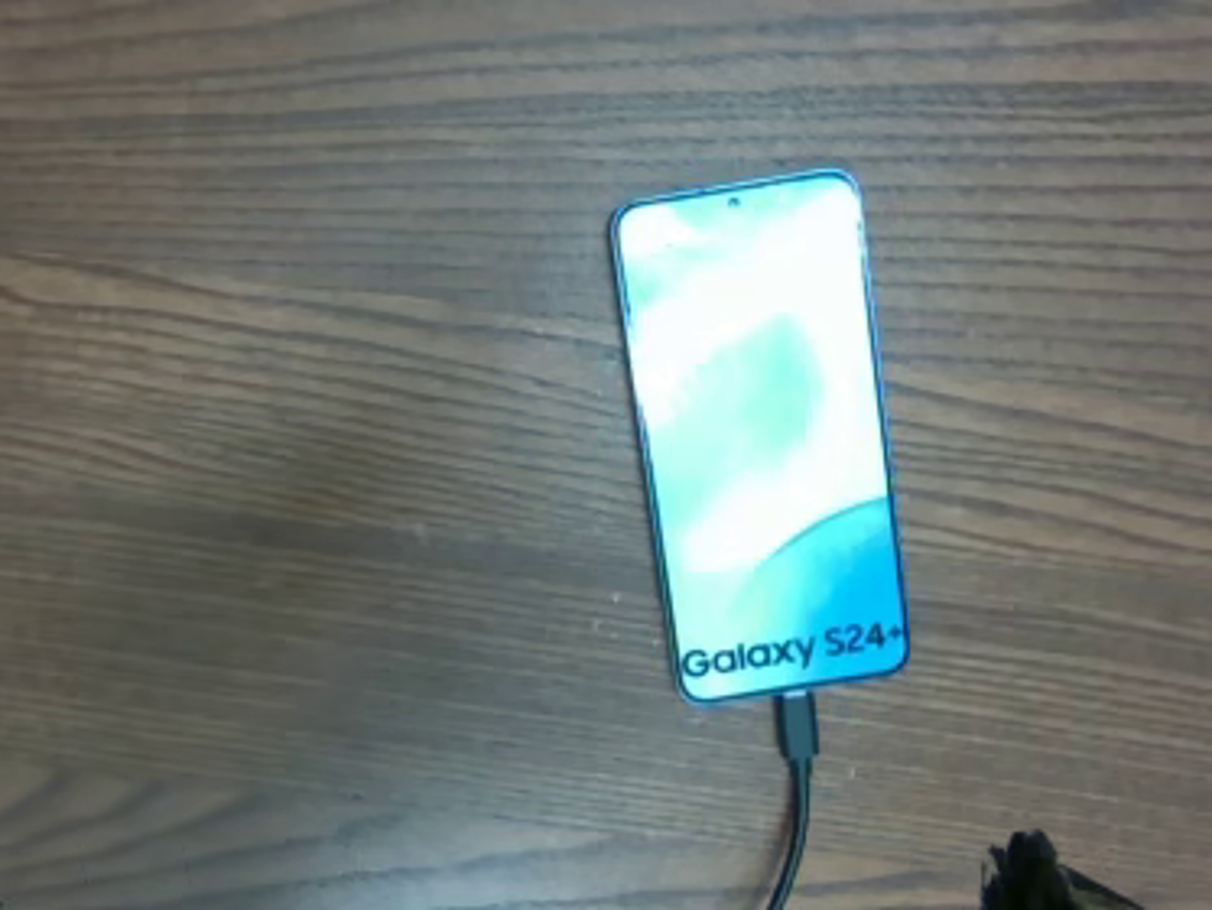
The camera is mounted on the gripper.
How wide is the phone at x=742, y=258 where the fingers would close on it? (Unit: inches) 2.9 inches.
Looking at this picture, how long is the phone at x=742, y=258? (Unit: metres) 0.157 metres.
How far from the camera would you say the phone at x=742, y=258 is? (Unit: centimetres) 31.9 centimetres.
